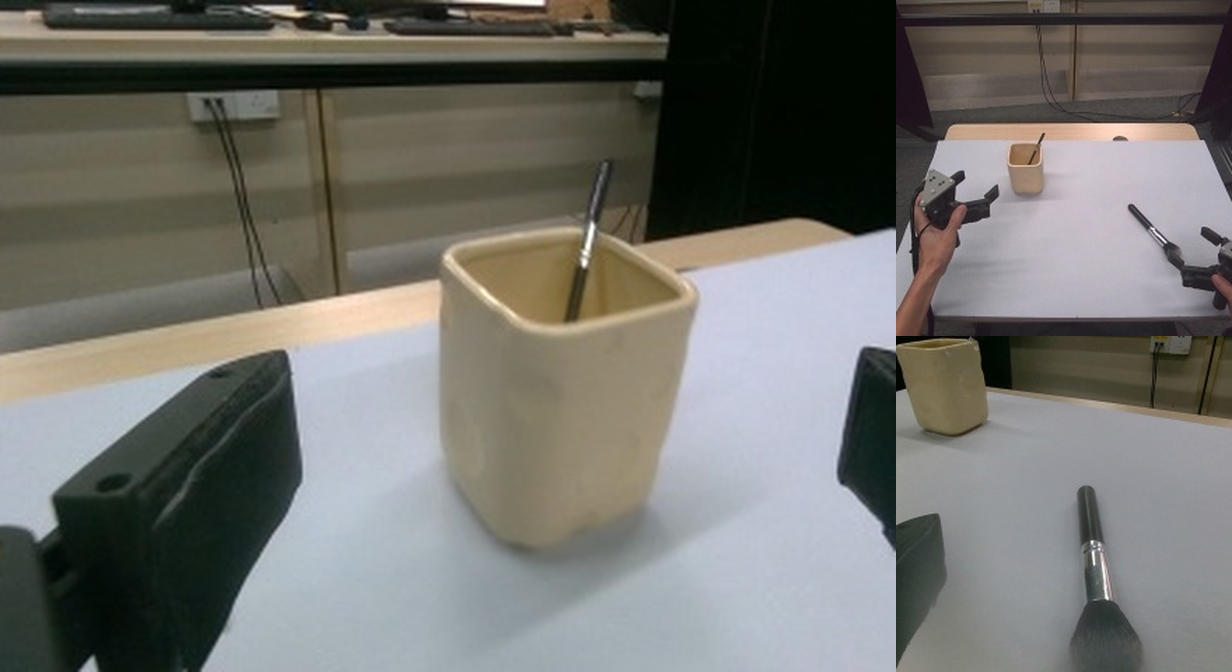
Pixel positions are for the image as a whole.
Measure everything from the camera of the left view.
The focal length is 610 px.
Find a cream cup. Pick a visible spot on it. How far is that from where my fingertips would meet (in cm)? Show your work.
Where the fingertips would meet: pixel (560, 376), depth: about 11.4 cm
Cream cup: pixel (561, 396), depth: about 20.5 cm
Forward = object depth - fingertip depth = 20.5 - 11.4 = 9.1 cm
Right of the fingertips: about 0.8 cm
Down from the fingertips: about 1.3 cm
Total distance = sqrt(forward^2 + right^2 + down^2) = sqrt(9.1^2 + 0.8^2 + 1.3^2) = 9.2 cm
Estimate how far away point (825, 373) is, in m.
0.384
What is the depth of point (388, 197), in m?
1.519
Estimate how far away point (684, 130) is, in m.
1.369
